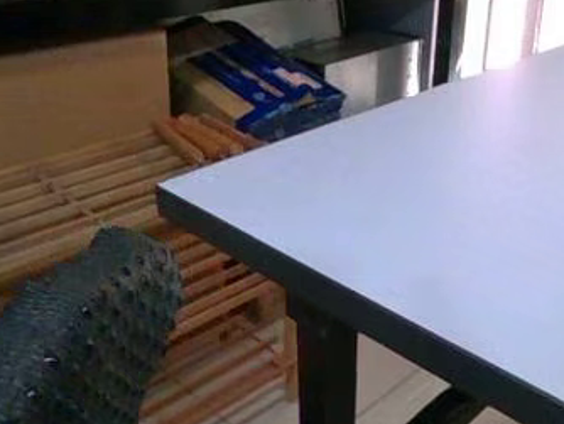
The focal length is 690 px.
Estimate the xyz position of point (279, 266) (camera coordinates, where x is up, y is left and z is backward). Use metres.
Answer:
(-0.024, 0.001, -0.308)

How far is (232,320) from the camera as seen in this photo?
4.259 ft

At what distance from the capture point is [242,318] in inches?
51.82

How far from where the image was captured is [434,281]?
0.919ft

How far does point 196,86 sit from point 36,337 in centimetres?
120.8

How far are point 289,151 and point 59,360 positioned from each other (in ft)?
1.13

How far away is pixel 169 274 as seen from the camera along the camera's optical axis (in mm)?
99

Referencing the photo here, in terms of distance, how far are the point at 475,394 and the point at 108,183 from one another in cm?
77.6

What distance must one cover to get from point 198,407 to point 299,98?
561mm

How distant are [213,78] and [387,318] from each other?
42.16 inches

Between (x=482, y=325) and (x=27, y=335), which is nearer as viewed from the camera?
(x=27, y=335)

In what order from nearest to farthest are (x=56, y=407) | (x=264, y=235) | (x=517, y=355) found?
1. (x=56, y=407)
2. (x=517, y=355)
3. (x=264, y=235)

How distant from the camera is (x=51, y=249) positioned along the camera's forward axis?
2.652 ft

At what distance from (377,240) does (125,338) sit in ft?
0.78

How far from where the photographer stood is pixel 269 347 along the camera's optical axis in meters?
1.28

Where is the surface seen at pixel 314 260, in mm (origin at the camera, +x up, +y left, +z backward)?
(-21, -15, -296)

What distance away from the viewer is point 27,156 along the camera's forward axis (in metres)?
1.05

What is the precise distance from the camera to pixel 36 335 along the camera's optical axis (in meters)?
0.07

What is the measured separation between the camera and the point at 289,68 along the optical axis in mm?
1365

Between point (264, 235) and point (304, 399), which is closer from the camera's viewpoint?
point (264, 235)

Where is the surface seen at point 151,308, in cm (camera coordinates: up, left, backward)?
(-1.3, 1.7, -9.2)

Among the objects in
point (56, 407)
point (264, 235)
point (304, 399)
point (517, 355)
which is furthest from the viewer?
point (304, 399)

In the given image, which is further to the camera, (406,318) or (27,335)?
(406,318)
